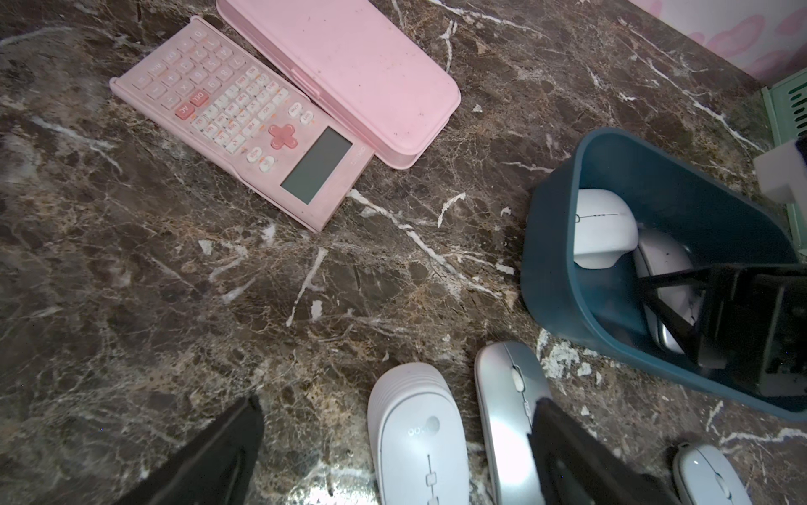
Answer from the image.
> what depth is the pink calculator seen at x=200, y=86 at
19.6 cm
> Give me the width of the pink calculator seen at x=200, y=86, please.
7.9 cm
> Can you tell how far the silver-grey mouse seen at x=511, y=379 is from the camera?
20.2 cm
